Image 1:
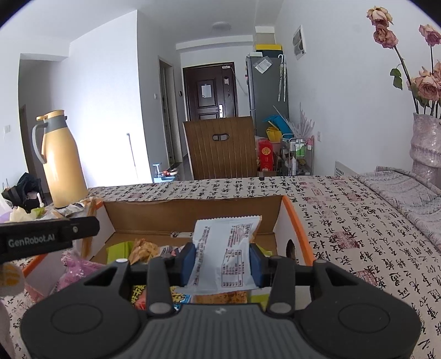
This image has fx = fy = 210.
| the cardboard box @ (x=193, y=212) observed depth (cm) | 33 |
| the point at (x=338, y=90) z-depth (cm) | 113 |
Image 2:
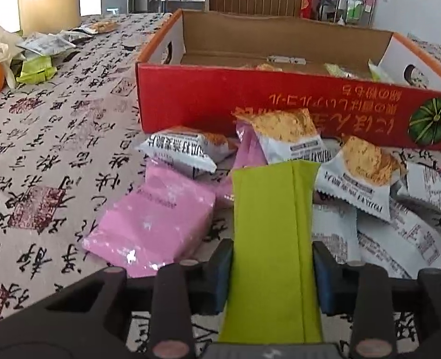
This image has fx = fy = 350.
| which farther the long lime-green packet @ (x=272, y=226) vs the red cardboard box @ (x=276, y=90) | red cardboard box |
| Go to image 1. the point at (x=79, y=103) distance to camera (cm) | 234 |
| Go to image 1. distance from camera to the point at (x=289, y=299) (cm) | 6 |
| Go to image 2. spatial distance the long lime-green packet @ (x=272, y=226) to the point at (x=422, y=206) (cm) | 17 |
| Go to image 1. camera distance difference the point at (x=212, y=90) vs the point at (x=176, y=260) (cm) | 413 |
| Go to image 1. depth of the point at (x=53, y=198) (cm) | 51 |
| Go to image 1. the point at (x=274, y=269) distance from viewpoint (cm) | 9 |
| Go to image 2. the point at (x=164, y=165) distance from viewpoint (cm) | 25 |
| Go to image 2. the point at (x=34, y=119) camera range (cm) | 35 |
